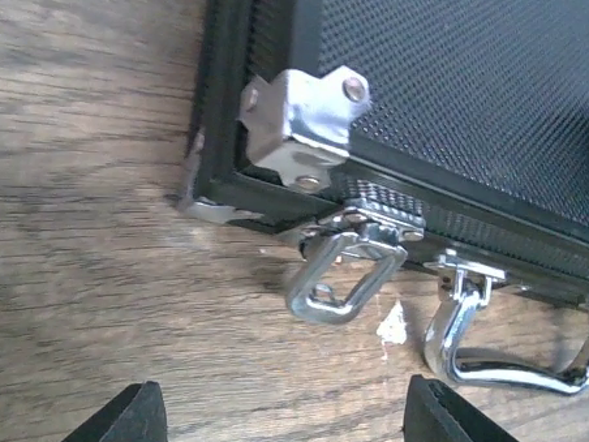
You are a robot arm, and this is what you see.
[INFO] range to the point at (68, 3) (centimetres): 14.8
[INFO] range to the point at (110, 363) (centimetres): 13.2
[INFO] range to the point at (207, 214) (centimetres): 14.8
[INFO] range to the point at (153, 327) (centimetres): 14.0
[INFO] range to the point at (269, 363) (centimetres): 15.7
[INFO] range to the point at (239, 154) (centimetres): 11.8
